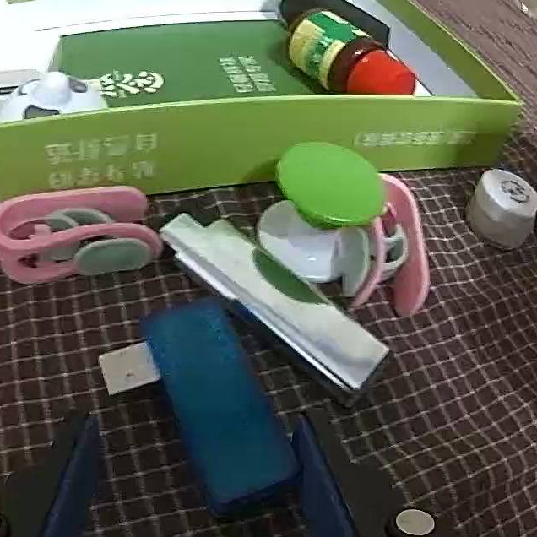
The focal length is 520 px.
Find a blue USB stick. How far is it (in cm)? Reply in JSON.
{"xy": [233, 436], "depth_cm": 11.1}
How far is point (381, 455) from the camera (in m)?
0.12
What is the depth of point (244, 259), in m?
0.15
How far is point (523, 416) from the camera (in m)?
0.13
